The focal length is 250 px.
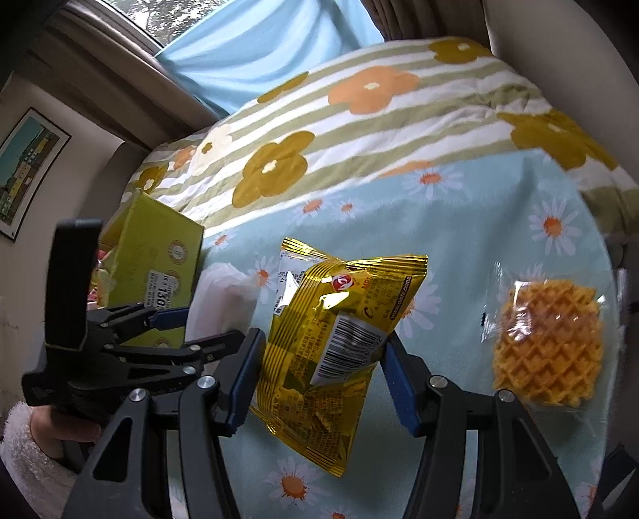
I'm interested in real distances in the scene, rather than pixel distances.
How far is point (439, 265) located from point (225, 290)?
153mm

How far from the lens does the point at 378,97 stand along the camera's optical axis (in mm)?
513

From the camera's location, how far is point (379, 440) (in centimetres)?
13.7

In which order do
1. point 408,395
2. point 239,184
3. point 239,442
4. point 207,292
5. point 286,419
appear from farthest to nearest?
point 239,184
point 239,442
point 207,292
point 286,419
point 408,395

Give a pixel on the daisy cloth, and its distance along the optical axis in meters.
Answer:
(499, 223), 0.149 meters

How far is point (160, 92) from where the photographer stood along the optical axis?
850mm

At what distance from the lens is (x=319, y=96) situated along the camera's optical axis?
0.625 metres

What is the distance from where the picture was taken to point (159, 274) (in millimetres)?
232

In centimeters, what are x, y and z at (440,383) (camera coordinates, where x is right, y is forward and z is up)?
(4.1, 7.1, -3.8)

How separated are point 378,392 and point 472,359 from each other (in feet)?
0.221

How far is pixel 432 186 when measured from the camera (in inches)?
7.45

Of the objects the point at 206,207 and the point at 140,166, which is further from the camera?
the point at 140,166

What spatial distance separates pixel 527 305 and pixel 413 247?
0.096 metres

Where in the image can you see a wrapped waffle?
(547, 343)

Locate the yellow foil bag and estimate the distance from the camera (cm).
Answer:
[331, 343], 9.2 cm

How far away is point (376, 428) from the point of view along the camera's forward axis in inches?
5.56

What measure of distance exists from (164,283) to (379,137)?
489 millimetres

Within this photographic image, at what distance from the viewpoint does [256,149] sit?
67.9 centimetres

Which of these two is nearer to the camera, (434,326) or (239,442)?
(434,326)

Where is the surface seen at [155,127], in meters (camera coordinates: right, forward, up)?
(-1.000, 1.052, 0.876)
